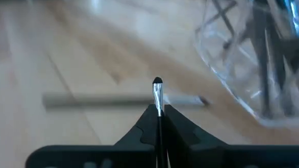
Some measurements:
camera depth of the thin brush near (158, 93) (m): 0.110
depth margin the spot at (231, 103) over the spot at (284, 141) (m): 0.025
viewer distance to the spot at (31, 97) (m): 0.156
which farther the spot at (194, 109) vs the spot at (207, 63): spot at (207, 63)
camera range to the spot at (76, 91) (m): 0.162
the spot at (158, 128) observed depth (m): 0.078
